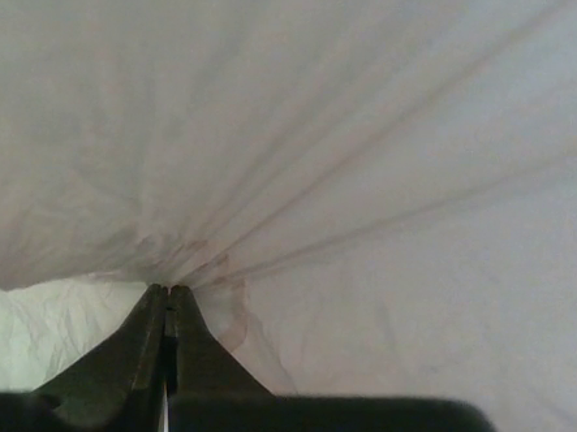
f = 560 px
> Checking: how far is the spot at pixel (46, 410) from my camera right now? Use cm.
Around 3.5 cm.
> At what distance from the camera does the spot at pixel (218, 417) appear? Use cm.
About 3.2 cm.
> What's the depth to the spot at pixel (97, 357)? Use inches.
I'd estimate 3.6 in.
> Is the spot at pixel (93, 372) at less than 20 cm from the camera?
Yes.
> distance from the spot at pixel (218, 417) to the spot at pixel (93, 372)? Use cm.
About 5.8 cm.
